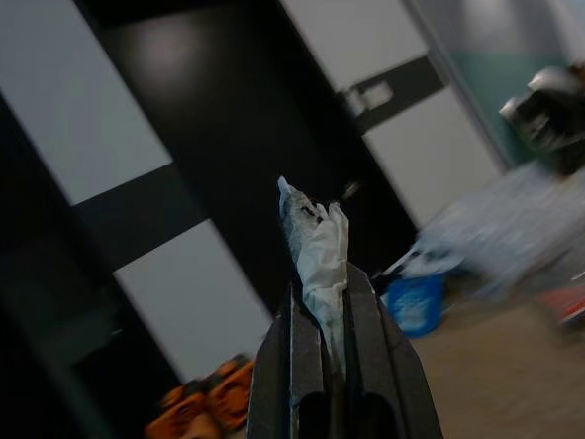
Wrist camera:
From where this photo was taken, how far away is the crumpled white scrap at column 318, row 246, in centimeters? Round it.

About 10 centimeters.

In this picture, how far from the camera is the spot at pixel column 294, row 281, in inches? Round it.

About 4 inches.

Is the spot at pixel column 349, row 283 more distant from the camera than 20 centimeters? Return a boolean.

False

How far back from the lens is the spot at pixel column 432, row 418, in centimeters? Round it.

About 7 centimeters.

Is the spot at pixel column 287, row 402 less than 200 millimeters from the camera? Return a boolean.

True

